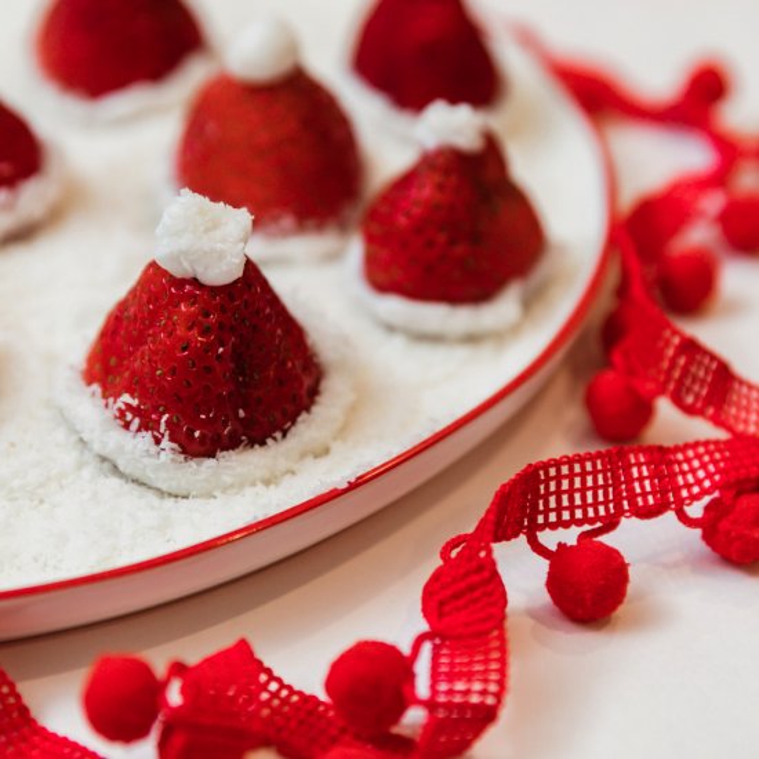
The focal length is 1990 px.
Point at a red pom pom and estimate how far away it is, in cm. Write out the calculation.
Position in the image: (370, 686)
Endpoints: (363, 734), (374, 641)
Apparent size = √((374 - 363)² + (734 - 641)²) = 94 px
Real size ≈ 1.2 cm
Distance from the camera = focal length · real size / apparent size = 1990 · 1.2 / 94 = 25.4 cm
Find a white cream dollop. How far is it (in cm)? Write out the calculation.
Position in the image: (203, 239)
Endpoints: (159, 224), (244, 255)
Apparent size = √((244 - 159)² + (255 - 224)²) = 90 px
Real size ≈ 1.2 cm
Distance from the camera = focal length · real size / apparent size = 1990 · 1.2 / 90 = 26.5 cm
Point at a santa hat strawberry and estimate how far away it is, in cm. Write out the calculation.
Position in the image: (200, 365)
Endpoints: (200, 491), (203, 199)
Apparent size = √((203 - 200)² + (491 - 199)²) = 292 px
Real size ≈ 4.1 cm
Distance from the camera = focal length · real size / apparent size = 1990 · 4.1 / 292 = 27.9 cm
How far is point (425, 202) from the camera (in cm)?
31.0
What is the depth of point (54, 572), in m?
0.27
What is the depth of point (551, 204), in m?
0.35
